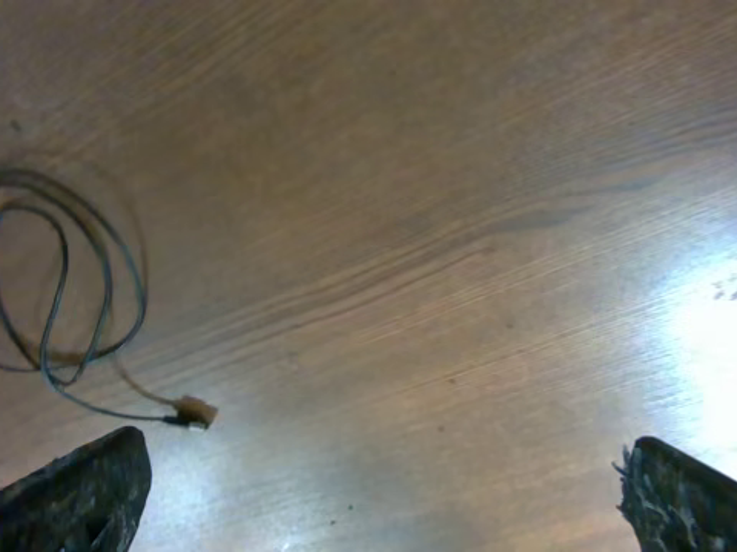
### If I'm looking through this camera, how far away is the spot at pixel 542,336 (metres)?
0.326 metres

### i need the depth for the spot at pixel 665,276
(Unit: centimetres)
29.8 centimetres

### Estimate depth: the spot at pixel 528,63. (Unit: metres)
0.273 metres

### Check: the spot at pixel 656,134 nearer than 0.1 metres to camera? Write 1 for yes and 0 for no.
0

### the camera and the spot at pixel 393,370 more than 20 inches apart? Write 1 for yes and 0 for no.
0

